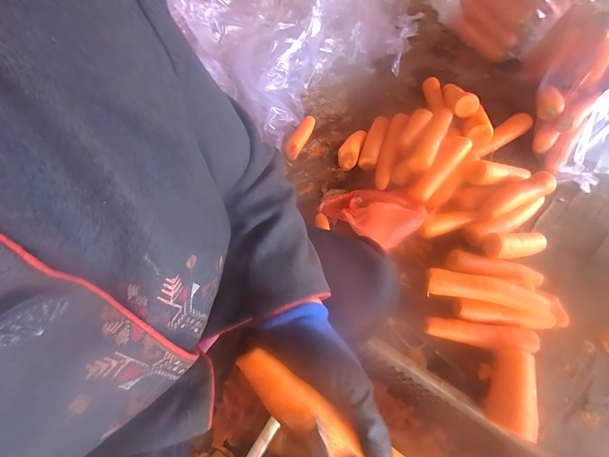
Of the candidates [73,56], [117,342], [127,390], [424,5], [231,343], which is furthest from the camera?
[424,5]

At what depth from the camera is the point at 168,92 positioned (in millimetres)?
173

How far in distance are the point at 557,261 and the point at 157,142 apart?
2.206 ft

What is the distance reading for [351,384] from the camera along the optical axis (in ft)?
0.787

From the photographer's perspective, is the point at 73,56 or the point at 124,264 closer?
the point at 73,56

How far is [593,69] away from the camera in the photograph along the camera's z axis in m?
0.561

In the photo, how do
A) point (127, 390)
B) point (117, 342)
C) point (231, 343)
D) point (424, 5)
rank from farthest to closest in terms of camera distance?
point (424, 5), point (231, 343), point (127, 390), point (117, 342)

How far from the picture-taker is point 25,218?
14.9 centimetres

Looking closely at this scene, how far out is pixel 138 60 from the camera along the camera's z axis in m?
0.160

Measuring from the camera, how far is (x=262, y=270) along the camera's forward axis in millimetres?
285

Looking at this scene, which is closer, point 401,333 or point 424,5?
point 401,333

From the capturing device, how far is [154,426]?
12.20 inches

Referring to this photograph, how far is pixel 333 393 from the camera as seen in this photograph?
247mm

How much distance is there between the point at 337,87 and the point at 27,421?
800mm

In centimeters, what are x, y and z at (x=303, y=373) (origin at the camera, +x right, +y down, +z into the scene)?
(-0.1, 13.1, 26.0)

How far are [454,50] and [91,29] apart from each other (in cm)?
99.4

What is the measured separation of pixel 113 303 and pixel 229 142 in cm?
15.9

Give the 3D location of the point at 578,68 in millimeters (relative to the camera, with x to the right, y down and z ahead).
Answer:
(533, -311, 558)

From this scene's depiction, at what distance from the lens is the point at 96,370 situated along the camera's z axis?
186 mm

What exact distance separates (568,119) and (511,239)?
305mm

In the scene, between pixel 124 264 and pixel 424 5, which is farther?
pixel 424 5

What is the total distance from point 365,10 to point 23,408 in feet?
3.126

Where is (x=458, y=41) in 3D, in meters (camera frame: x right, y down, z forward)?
(0.455, -0.554, 0.849)
